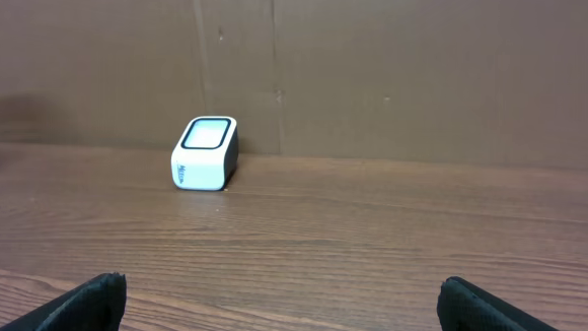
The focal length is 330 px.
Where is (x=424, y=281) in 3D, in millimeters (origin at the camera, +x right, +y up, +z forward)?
(133, -118, 336)

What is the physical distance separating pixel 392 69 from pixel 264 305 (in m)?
0.42

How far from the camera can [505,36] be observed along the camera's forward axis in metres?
0.50

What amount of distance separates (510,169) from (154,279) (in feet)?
1.87

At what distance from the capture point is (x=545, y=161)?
556mm

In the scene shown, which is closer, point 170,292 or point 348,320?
point 348,320

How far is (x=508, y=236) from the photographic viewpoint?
399mm

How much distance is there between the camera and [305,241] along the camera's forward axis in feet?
1.32

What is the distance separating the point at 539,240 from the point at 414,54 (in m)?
0.32

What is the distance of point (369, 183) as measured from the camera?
530 millimetres

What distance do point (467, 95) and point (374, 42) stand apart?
174 millimetres

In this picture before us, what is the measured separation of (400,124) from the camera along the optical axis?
1.908ft

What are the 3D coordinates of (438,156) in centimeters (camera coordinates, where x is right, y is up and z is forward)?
(25.6, 1.5, 59.1)

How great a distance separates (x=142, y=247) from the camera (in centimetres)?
40.0

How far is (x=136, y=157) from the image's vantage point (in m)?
0.66

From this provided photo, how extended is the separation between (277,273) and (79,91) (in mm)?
632

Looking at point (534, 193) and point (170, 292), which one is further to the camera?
point (534, 193)

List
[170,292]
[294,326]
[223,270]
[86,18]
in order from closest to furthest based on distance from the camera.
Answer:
[294,326]
[170,292]
[223,270]
[86,18]

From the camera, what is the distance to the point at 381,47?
54.0cm

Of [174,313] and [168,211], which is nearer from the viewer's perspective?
[174,313]

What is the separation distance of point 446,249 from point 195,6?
54.9 centimetres

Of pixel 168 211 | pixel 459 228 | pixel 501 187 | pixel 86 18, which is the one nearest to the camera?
pixel 459 228

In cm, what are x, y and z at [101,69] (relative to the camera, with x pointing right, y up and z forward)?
(-39.7, 19.8, 66.5)
